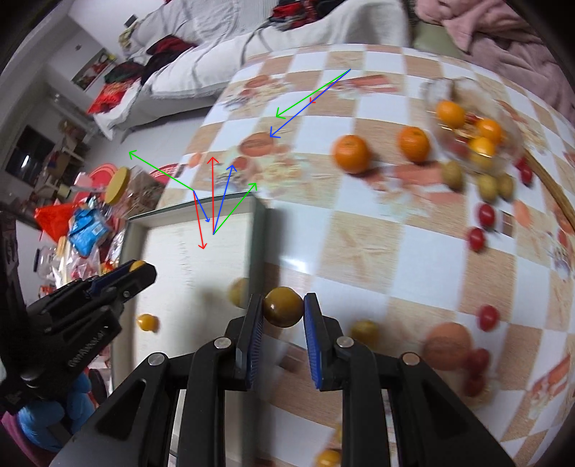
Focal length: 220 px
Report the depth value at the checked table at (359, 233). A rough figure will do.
19 cm

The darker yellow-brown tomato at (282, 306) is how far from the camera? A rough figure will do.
11 cm

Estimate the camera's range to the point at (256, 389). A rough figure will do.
18 cm

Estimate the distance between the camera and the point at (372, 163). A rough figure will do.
20 cm

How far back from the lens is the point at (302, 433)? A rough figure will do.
15 cm

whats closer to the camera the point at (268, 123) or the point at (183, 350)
the point at (183, 350)

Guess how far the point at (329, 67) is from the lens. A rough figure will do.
27 cm

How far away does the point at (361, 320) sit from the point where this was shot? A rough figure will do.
16 cm

